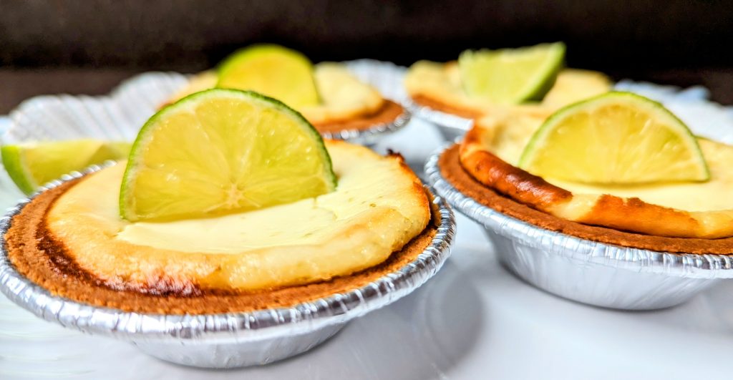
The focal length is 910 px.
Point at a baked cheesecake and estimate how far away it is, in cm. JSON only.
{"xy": [224, 243], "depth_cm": 16.7}
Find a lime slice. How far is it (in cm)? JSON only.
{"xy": [223, 157], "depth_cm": 17.9}
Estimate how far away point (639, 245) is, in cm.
17.5
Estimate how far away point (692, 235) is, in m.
0.178
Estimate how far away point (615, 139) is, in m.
0.197
